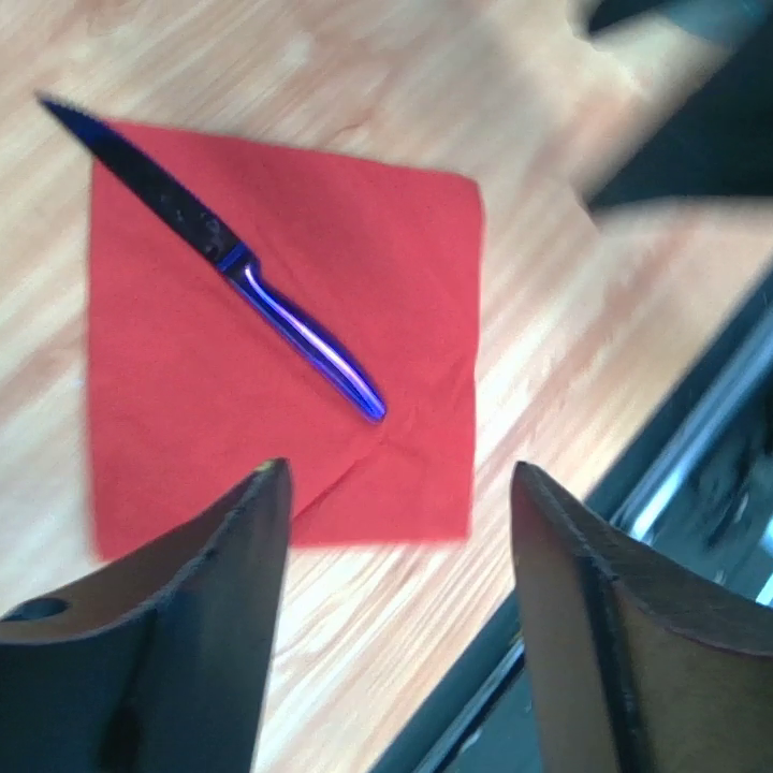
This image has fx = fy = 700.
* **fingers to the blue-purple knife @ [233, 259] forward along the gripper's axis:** 183 millimeters
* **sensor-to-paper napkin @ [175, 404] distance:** 332 millimeters
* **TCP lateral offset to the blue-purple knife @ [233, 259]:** left by 84 millimeters
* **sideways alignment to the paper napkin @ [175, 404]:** left by 110 millimeters
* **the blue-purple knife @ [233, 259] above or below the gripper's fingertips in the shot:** above
